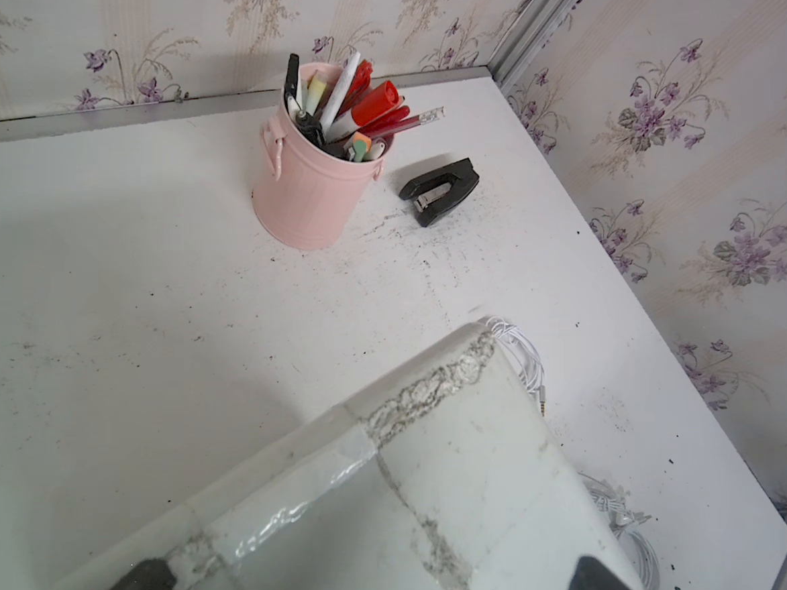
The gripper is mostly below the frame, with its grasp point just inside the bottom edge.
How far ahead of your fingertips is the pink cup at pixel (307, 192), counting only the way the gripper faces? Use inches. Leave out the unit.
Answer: 12.0
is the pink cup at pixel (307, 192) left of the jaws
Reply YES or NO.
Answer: YES
